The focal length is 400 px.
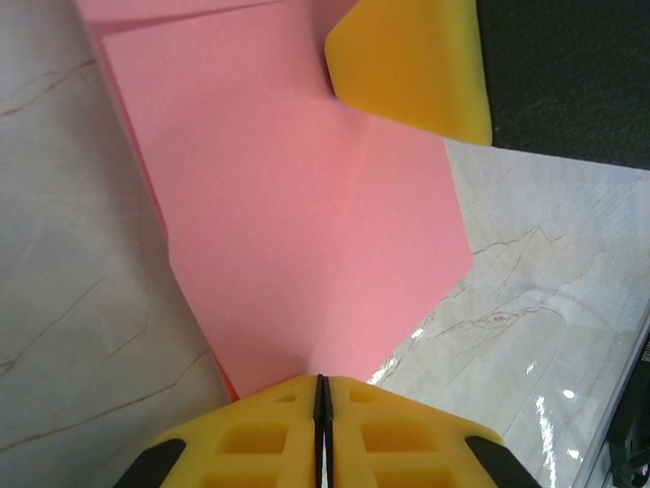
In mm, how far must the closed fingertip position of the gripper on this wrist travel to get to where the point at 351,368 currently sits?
14

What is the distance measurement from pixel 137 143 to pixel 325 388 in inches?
2.30

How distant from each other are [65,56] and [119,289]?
37 mm

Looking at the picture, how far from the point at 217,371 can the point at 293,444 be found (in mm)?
25

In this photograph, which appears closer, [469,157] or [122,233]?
[122,233]

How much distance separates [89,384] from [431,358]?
0.319 feet

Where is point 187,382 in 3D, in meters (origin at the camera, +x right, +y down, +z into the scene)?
(-0.025, 0.026, 0.076)

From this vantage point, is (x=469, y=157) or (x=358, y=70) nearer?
(x=358, y=70)

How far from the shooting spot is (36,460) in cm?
6.1

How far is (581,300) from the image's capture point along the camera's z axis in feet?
0.707

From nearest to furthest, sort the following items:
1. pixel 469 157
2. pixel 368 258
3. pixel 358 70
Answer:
pixel 358 70
pixel 368 258
pixel 469 157

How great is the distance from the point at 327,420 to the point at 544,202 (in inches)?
5.94

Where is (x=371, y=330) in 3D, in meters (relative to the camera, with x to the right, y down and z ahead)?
(0.014, 0.023, 0.107)

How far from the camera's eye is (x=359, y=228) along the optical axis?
4.01 inches

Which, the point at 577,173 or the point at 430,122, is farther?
the point at 577,173

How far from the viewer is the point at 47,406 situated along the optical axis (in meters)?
0.061

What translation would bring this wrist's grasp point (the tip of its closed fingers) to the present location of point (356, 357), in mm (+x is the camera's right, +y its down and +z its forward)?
(9, -6, 12)

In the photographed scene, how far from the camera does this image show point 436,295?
126 millimetres

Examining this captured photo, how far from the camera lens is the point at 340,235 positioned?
9.8 cm

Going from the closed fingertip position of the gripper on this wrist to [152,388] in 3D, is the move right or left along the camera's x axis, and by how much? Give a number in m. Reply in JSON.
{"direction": "left", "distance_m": 0.031}

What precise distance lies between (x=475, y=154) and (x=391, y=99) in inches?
2.74

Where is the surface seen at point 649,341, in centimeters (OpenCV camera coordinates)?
(27.0, 7.8, 32.2)

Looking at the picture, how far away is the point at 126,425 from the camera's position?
69mm

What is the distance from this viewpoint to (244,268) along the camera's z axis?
8.1 centimetres

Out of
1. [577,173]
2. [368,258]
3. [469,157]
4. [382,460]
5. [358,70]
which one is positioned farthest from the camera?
[577,173]

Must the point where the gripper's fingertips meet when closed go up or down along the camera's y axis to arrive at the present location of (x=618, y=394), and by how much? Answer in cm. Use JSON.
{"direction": "down", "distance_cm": 7.0}

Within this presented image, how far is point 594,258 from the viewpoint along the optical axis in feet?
0.737
